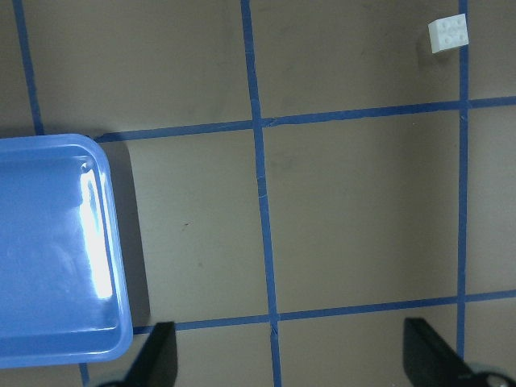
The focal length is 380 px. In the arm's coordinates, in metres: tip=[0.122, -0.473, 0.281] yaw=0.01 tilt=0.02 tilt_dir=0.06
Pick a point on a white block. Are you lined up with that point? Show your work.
White block: at (448, 31)
Going straight down, the gripper lands at: (265, 215)
Error right in the picture: about 0.198 m
Error up in the picture: about 0.198 m
Picture right, in the arm's axes = (cos(yaw), sin(yaw)) = (cos(0.01), sin(0.01)) = (1.000, 0.010)
Picture up, in the arm's axes = (-sin(yaw), cos(yaw)) = (-0.010, 1.000)
Move = error right * picture right + error up * picture up = 0.198 * (1.000, 0.010) + 0.198 * (-0.010, 1.000) = (0.196, 0.200) m
New position = tip + move = (0.122, -0.473) + (0.196, 0.200) = (0.318, -0.273) m
Length of the move = sqrt(0.196^2 + 0.200^2) = 0.280 m
Lined up (within 0.02 m)? 0.280 >= 0.02, so no
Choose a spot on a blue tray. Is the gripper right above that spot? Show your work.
Blue tray: at (65, 314)
Going straight down, the gripper lands at: (265, 215)
Error right in the picture: about -0.247 m
Error up in the picture: about -0.117 m
Picture right, in the arm's axes = (cos(yaw), sin(yaw)) = (cos(0.01), sin(0.01)) = (1.000, 0.010)
Picture up, in the arm's axes = (-sin(yaw), cos(yaw)) = (-0.010, 1.000)
Move = error right * picture right + error up * picture up = -0.247 * (1.000, 0.010) + (-0.117) * (-0.010, 1.000) = (-0.246, -0.119) m
New position = tip + move = (0.122, -0.473) + (-0.246, -0.119) = (-0.124, -0.592) m
Length of the move = sqrt((-0.246)^2 + (-0.119)^2) = 0.273 m
Lined up (within 0.02 m)? 0.273 >= 0.02, so no
